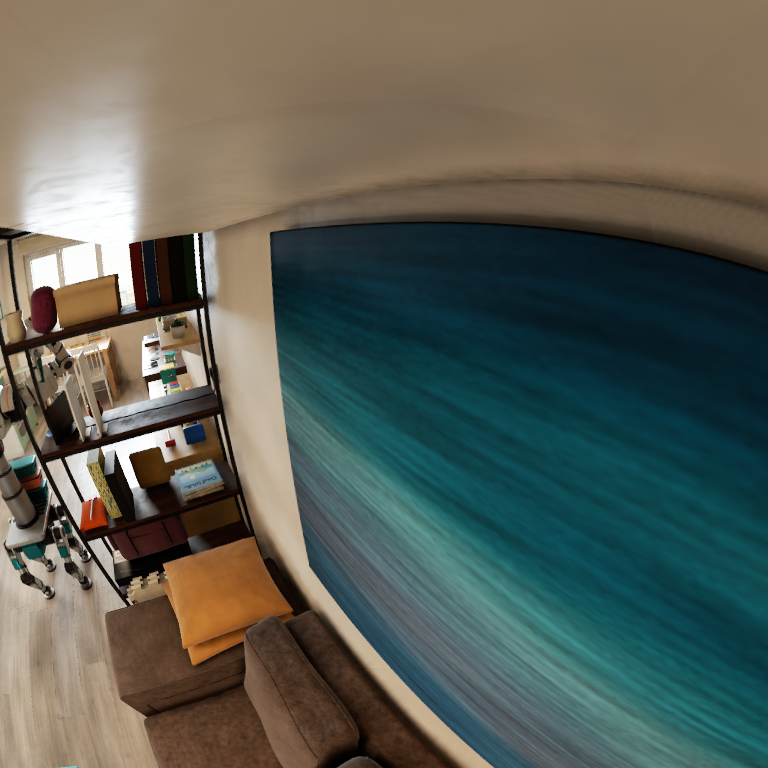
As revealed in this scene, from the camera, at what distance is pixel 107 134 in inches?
3.04

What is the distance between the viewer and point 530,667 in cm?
25.9

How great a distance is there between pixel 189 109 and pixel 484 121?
10.2 centimetres

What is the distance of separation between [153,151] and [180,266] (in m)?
1.215

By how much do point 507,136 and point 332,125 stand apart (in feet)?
0.236

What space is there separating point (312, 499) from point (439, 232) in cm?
53.5

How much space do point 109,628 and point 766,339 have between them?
5.804ft

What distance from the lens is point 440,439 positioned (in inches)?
11.94

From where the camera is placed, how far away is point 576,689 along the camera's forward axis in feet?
0.698

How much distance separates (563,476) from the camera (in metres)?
0.209

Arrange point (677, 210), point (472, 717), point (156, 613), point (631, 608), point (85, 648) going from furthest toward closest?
point (85, 648)
point (156, 613)
point (472, 717)
point (631, 608)
point (677, 210)

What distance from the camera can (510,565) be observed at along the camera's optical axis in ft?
0.862

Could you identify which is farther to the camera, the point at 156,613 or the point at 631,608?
the point at 156,613

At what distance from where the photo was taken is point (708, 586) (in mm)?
126

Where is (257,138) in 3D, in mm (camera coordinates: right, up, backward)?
(-55, 107, -125)

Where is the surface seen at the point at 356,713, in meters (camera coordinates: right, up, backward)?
(-0.074, -0.886, -0.685)

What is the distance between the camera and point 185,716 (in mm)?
767

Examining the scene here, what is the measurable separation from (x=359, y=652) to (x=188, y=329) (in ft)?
6.012

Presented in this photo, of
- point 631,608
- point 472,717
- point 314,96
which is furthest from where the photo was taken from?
point 472,717

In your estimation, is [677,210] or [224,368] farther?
[224,368]

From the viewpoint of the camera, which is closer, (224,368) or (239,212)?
(239,212)

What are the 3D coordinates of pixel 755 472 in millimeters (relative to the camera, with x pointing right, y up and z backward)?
(182, -43, -106)

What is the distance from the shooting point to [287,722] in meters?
0.606
